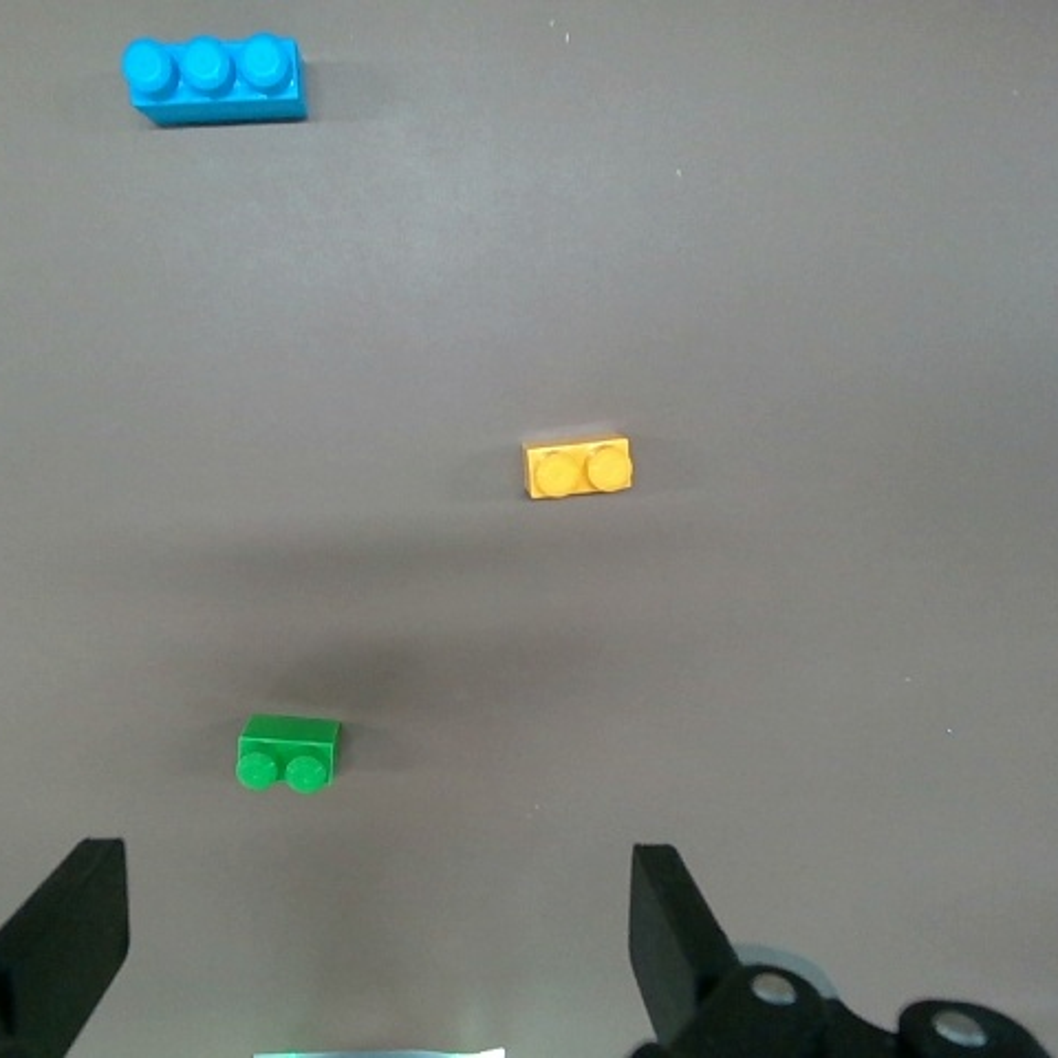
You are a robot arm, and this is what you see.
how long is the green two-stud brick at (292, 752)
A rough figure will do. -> 7 cm
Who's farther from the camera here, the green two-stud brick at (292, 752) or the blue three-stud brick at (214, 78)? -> The green two-stud brick
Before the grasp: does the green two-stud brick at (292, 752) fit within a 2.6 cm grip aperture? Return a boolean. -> False
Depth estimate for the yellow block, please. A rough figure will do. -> 52 cm
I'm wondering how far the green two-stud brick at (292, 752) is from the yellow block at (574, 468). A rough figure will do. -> 26 cm
